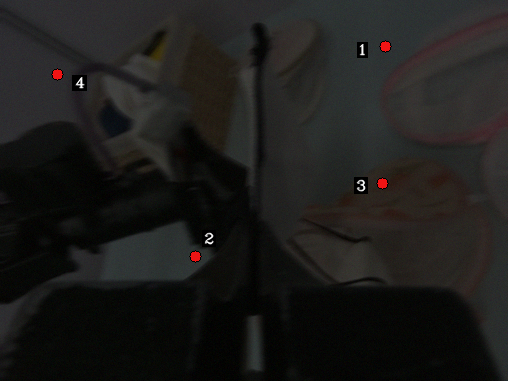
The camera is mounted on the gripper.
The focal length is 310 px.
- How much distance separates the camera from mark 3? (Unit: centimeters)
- 37.2 centimeters from the camera.
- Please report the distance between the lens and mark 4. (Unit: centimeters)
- 83.7 centimeters from the camera.
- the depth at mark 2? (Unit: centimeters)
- Around 59.9 centimeters.
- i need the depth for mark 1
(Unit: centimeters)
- The depth is 46.6 centimeters.
